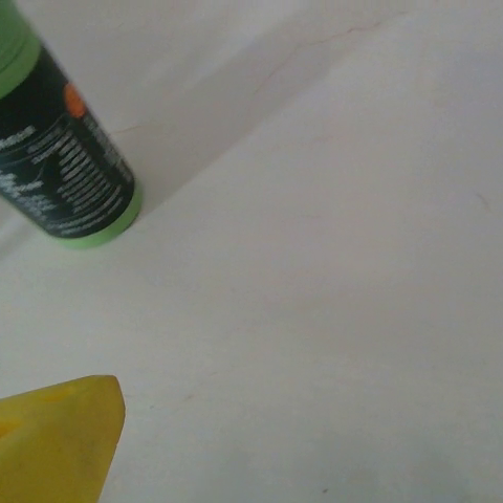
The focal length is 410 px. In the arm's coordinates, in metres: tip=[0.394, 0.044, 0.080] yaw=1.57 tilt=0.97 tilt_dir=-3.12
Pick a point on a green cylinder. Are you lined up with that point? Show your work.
Green cylinder: at (48, 157)
Where the gripper would land, going straight down: (321, 429)
Error right in the picture ≈ -0.097 m
Error up in the picture ≈ 0.084 m
Picture right, in the arm's axes = (cos(yaw), sin(yaw)) = (cos(1.57), sin(1.57)) = (0.001, 1.000)
Picture up, in the arm's axes = (-sin(yaw), cos(yaw)) = (-1.000, 0.001)
Move = error right · picture right + error up · picture up = -0.097 · (0.001, 1.000) + 0.084 · (-1.000, 0.001) = (-0.084, -0.097) m
Target = tip + move = (0.394, 0.044) + (-0.084, -0.097) = (0.310, -0.053) m
Length of the move = √((-0.084)² + (-0.097)²) = 0.128 m
Lined up (within 0.02 m)? 0.128 ≥ 0.02, so no
